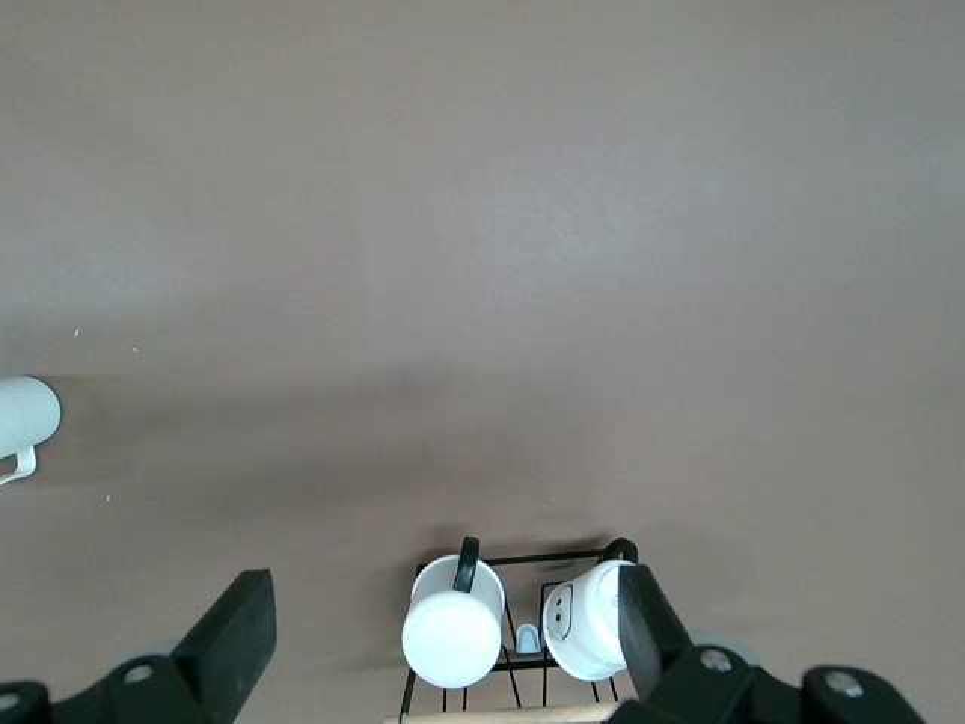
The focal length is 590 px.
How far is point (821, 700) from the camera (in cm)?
9.2
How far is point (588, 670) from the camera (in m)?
0.531
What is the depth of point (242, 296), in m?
0.616
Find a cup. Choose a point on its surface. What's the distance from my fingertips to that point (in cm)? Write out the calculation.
Where the fingertips would meet: at (447, 576), depth ≈ 16.4 cm
Cup: at (450, 632), depth ≈ 50.7 cm
Forward = object depth - fingertip depth = 50.7 - 16.4 = 34.3 cm
Right of the fingertips ≈ -2.1 cm
Down from the fingertips ≈ 17.4 cm
Distance = sqrt(forward^2 + right^2 + down^2) = sqrt(34.3^2 + (-2.1)^2 + 17.4^2) = 38.5 cm
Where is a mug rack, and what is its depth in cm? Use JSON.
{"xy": [510, 664], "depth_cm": 63.8}
